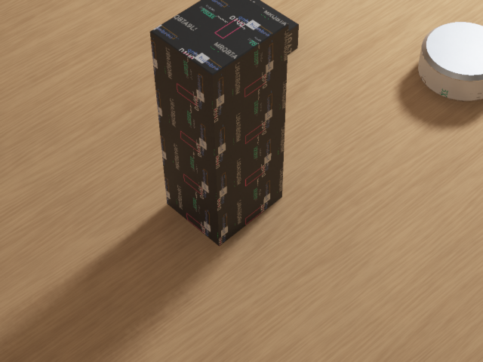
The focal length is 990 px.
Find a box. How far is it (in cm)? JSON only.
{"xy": [221, 112], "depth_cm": 73.4}
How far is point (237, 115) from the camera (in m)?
0.752
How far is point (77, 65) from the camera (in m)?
1.002
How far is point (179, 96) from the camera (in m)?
0.752
